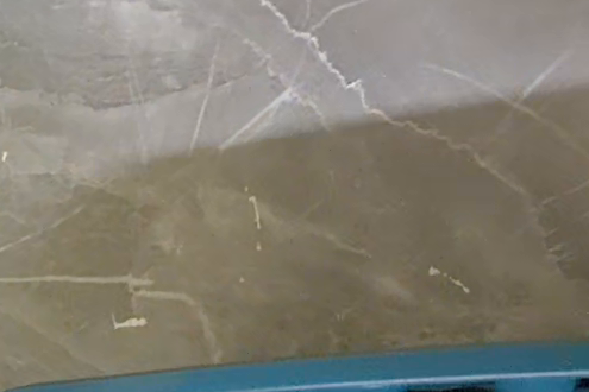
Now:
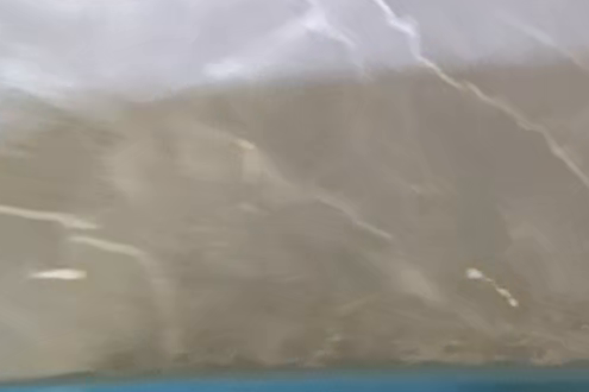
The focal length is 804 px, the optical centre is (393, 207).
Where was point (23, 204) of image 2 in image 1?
[98, 273]
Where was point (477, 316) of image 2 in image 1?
[440, 304]
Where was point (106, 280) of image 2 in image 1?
[164, 322]
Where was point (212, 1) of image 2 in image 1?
[213, 93]
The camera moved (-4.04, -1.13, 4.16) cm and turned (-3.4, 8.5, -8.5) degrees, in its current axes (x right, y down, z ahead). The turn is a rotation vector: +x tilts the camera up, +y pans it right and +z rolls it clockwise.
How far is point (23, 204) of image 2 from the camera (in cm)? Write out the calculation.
Same point in image 1: (98, 273)
Lens distortion: small
Without the rotation = (98, 273) rotated by (3.4, -8.5, 8.5) degrees = (-49, 172)
Parallax in x = -49 - 23 = -72 px
Pixels from centre = -49 - 393 = -442 px
Depth = (focal length * move right - pixels from centre * move ahead) / parallax = (804 * (-4.04) - (-442) * 4.16) / (-72) = (-3248.16 - (-1838.72)) / (-72) = -1409.44 / (-72) = 19.6 cm
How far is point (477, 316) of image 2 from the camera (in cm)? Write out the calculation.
Same point in image 1: (440, 304)
Lens distortion: small, but non-square pixels can throw off triangulation
Estimated depth: about 17.4 cm
